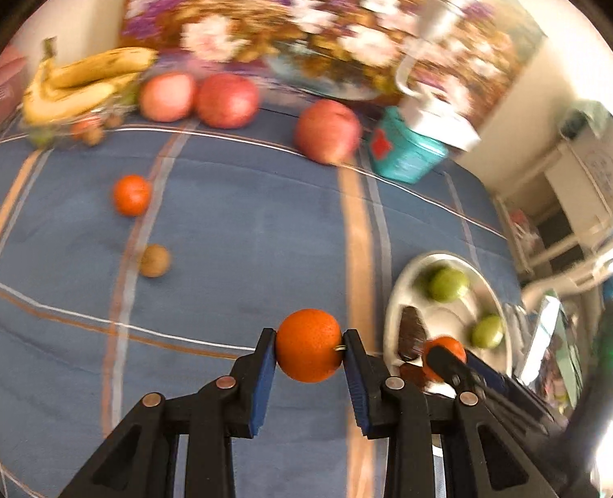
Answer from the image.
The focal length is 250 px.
The blue striped cloth at (229,235) sits 8.3 inches from the camera.
In camera coordinates, the spot at pixel (308,461) has a depth of 5.8 inches.
The camera sees the spot at pixel (369,227) at a depth of 10.4 inches.
Seen from the camera, the spot at pixel (152,197) lies at a depth of 7.9 inches.
The distance from the camera to the spot at pixel (404,93) is 11.5 inches.
The 3D distance between the spot at pixel (404,93) and the spot at pixel (152,197) comes to 13.7 inches.
